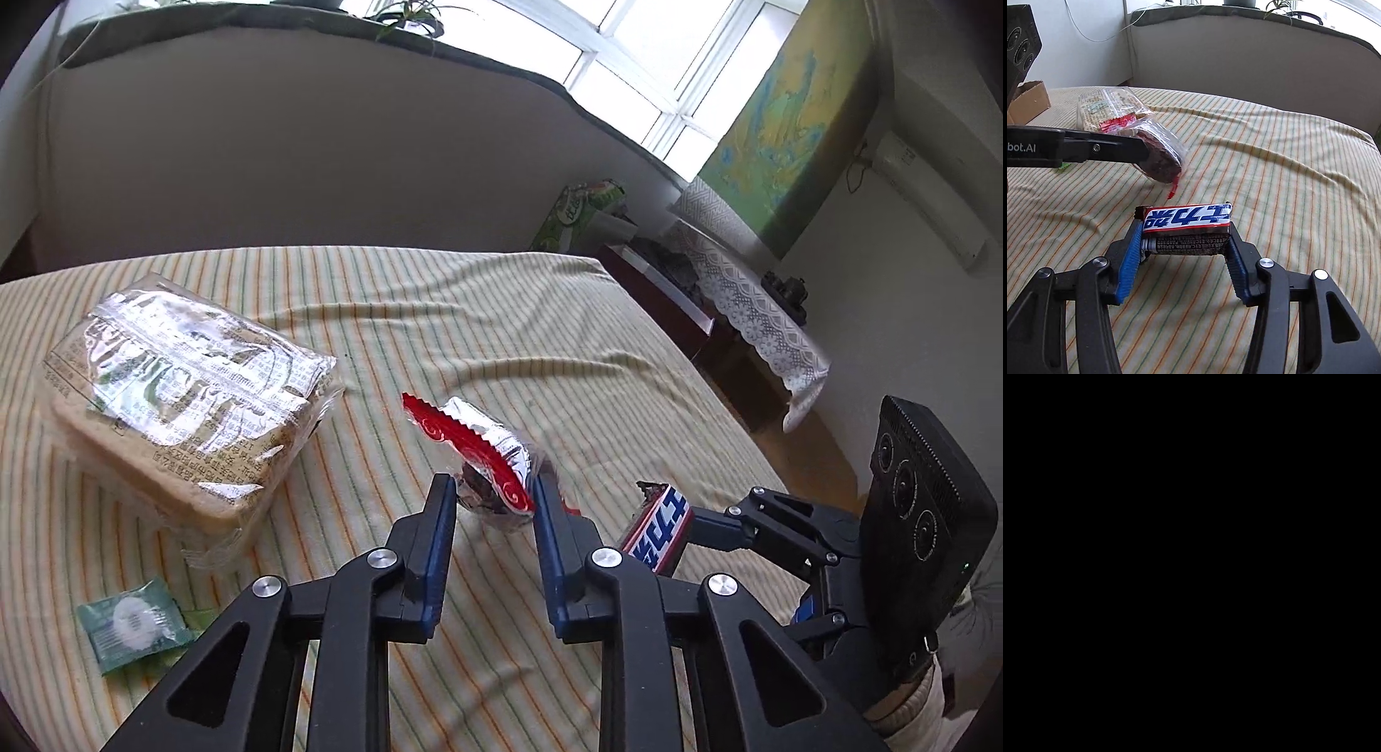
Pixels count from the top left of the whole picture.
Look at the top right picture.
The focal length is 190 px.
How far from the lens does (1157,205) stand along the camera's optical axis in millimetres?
159

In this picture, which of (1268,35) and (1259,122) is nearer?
(1259,122)

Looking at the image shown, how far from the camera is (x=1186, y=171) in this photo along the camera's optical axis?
7.28 inches

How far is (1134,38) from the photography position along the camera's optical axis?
603mm

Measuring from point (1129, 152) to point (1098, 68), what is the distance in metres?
0.677

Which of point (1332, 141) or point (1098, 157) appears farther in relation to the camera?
point (1332, 141)

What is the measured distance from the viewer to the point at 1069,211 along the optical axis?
0.148 m

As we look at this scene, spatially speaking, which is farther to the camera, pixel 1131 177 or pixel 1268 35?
pixel 1268 35

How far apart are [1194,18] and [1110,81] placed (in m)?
0.418

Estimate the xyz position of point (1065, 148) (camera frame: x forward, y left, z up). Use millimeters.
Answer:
(87, 70, 20)

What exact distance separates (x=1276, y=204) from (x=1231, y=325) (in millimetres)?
105

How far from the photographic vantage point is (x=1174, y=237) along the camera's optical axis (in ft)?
0.331

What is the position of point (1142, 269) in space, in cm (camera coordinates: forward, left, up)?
(12.1, 3.4, -5.7)

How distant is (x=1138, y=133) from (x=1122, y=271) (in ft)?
0.344

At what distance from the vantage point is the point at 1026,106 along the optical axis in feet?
0.821

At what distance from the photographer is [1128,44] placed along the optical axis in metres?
0.633

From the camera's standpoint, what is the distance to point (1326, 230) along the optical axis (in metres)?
0.137
